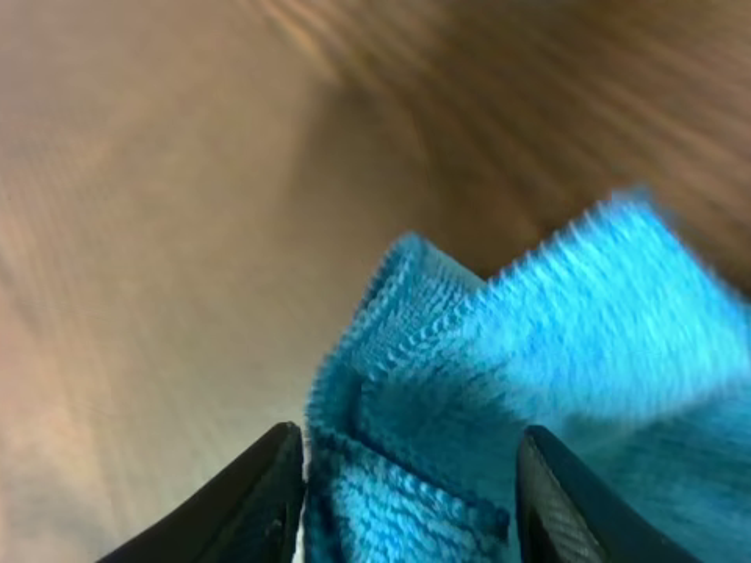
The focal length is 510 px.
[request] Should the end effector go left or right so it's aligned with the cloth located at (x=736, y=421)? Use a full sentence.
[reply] With respect to the fingers, the cloth located at (x=736, y=421) is located on the right.
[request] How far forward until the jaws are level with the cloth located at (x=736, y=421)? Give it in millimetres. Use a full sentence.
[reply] The approach-axis offset between the TCP and the cloth located at (x=736, y=421) is 36 millimetres.
